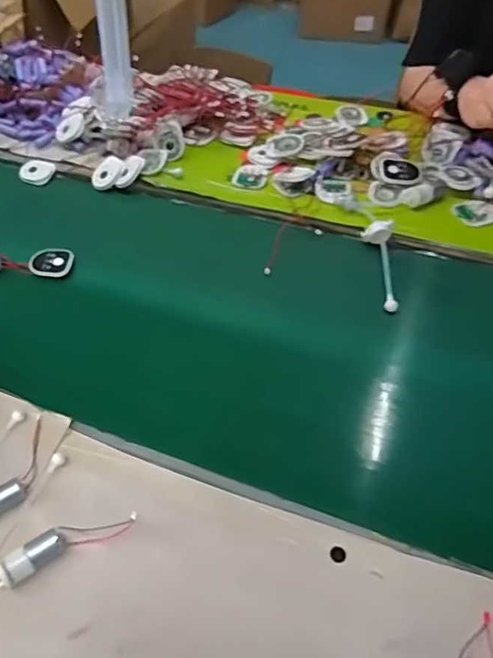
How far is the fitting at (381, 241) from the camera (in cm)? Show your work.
Edges: (378, 219), (385, 312)
True size ≈ 12.0 cm
Size in pixels = √((385 - 378)² + (312 - 219)²) = 93 px
Focal length ≈ 530 px
Distance = focal length × true size / size in pixels = 530 × 12.0 / 93 = 68.4 cm
